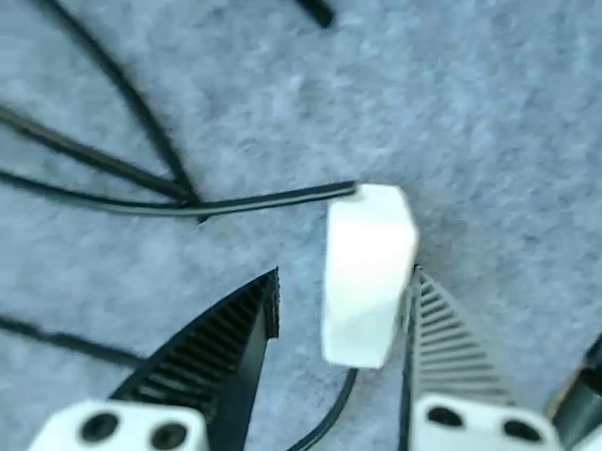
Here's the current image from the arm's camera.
Estimate the distance between the camera and point 165,44. Use a full sentence. Looking through the camera, point 165,44 is about 11 centimeters away.
Could you estimate how far point 193,366 is from the camera? Use a full sentence. The distance from the camera to point 193,366 is 9 centimeters.
Estimate the camera's range to the white block seen at 367,272. Use a full sentence. The picture puts the white block seen at 367,272 at a depth of 11 centimeters.
Let me know the depth of point 90,394. Use a full sentence. The range from the camera to point 90,394 is 17 centimeters.
Give me the range from the camera to point 202,195. Use a full sentence. The range from the camera to point 202,195 is 13 centimeters.
Depth order question: does point 467,342 come after point 583,296 going away from the camera? No.
